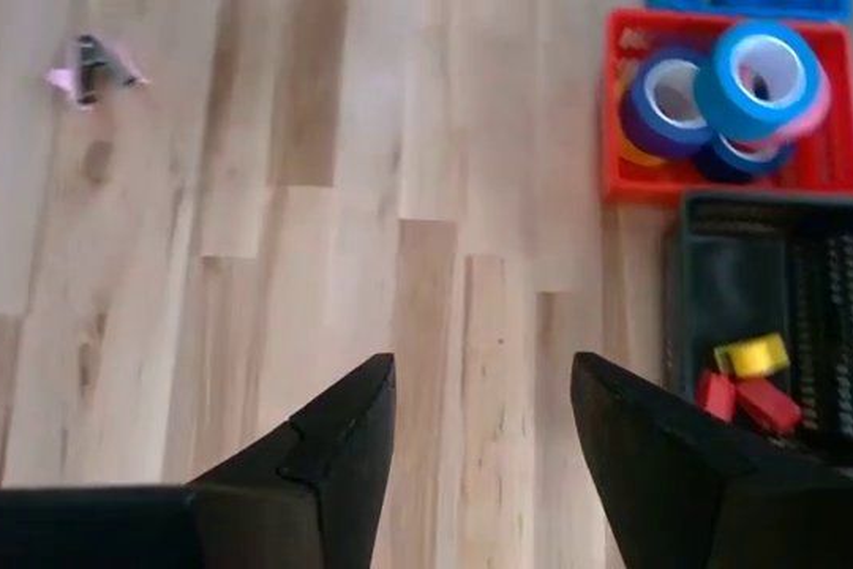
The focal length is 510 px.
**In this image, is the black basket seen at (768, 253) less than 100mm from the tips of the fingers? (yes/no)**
No

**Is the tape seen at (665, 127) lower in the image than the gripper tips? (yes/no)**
No.

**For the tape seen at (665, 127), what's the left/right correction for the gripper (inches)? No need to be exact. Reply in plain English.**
For the fingers to line up with the tape seen at (665, 127), the hand should shift 5in to the right.

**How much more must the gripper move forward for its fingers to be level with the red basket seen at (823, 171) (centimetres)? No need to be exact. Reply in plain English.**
Counting only the direction the gripper points, the red basket seen at (823, 171) is ahead of the jaw tips by 22cm.

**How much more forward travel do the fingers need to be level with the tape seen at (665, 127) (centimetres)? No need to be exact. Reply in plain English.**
Moving straight along its axis, the tool tip reaches the level of the tape seen at (665, 127) after 22cm.

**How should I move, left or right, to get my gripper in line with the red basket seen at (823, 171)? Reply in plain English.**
Horizontally, the red basket seen at (823, 171) is offset from the gripper to the right.

